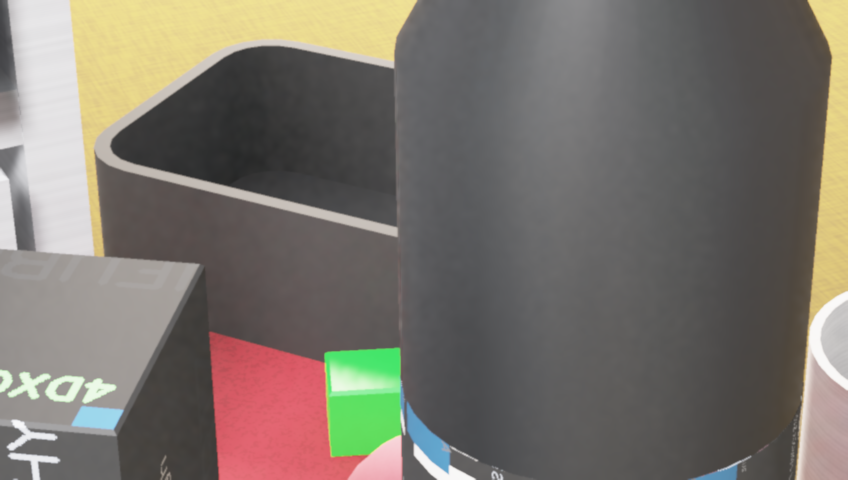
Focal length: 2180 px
Q: Using depth, how far is the cube seen at (362,400) from the spot at pixel (549,31)? Tell me briefly.
A: Around 320 millimeters, point to point.
Q: camera to the cube seen at (362,400) distance pls
Answer in a sentence.
A: It's 708 millimeters away.
Q: Distance of the spot at pixel (4,425) from the lens? Tell me briefly.
A: 382 millimeters from the camera.
Q: Range to the spot at pixel (315,155)? Tell me briefly.
A: Depth: 884 millimeters.
Q: Which one is deeper in the image, the spot at pixel (78,394) or the spot at pixel (794,342)? Tell me briefly.
A: The spot at pixel (794,342), I'd say.
